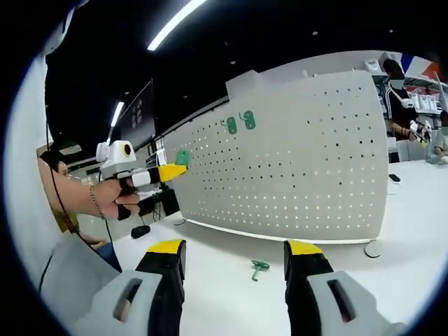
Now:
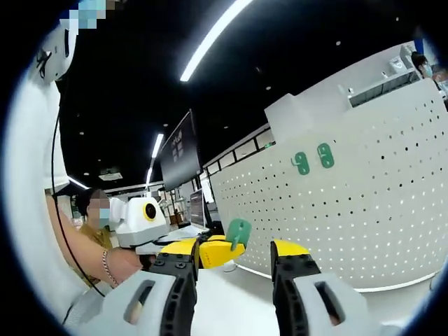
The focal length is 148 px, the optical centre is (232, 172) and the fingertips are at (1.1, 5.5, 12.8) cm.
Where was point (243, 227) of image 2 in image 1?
[184, 155]
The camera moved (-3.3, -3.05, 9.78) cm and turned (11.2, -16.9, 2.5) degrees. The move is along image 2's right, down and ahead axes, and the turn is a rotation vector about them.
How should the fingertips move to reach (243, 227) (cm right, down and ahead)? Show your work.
Match in image 1: (184, 155)
Lens distortion: too large to triangulate
Depth ~ 15.2 cm
Right of the camera ~ 1.2 cm
Down from the camera ~ 6.0 cm
From the fingertips = (right, down, depth) - fingertips = (1.2, 6.0, 15.2) - (1.1, 5.5, 12.8) = (0.1, 0.5, 2.4) cm
Between the fingers? no
